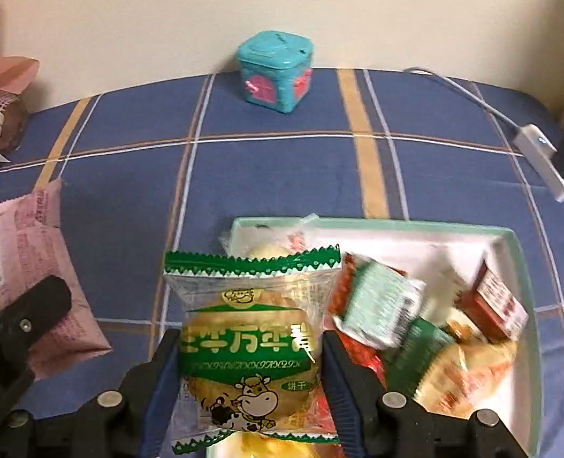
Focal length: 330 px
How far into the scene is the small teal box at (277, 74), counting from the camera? Estimated at 35.9 centimetres.
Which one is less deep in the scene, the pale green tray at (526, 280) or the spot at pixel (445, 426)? The spot at pixel (445, 426) is in front.
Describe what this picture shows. A black gripper holds a clear and green snack packet with a cartoon cow on it, beside a tray of assorted wrapped snacks on a blue checked cloth, with a small teal container near the wall.
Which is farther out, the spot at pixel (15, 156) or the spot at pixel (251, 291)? My answer is the spot at pixel (15, 156).
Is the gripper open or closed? It is closed around a snack packet.
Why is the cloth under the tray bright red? The cloth isn't red; it is dark blue with white and tan lines.
